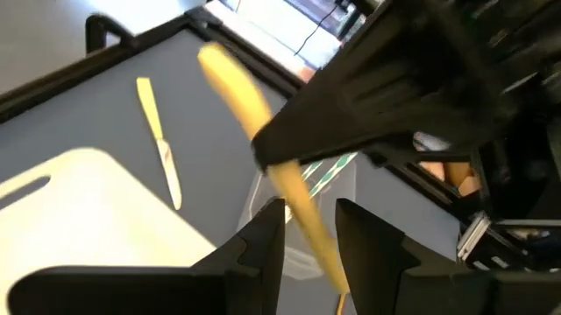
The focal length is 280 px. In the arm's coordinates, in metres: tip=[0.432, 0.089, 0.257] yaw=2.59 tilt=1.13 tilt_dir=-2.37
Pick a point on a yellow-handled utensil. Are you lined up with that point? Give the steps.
Yellow-handled utensil: pixel (285, 178)
Going straight down, the gripper lands at: (309, 209)
Gap right in the picture ≈ -0.014 m
Gap up in the picture ≈ 0.007 m
Picture right, in the arm's axes = (cos(yaw), sin(yaw)) = (cos(2.59), sin(2.59)) = (-0.852, 0.524)
Picture up, in the arm's axes = (-sin(yaw), cos(yaw)) = (-0.524, -0.852)
Move = gap right * picture right + gap up * picture up = -0.014 * (-0.852, 0.524) + 0.007 * (-0.524, -0.852) = (0.008, -0.013) m
New position = tip + move = (0.432, 0.089) + (0.008, -0.013) = (0.440, 0.076) m
Distance to move = sqrt(0.008^2 + (-0.013)^2) = 0.015 m
Lined up (within 0.02 m)? 0.015 < 0.02, so yes
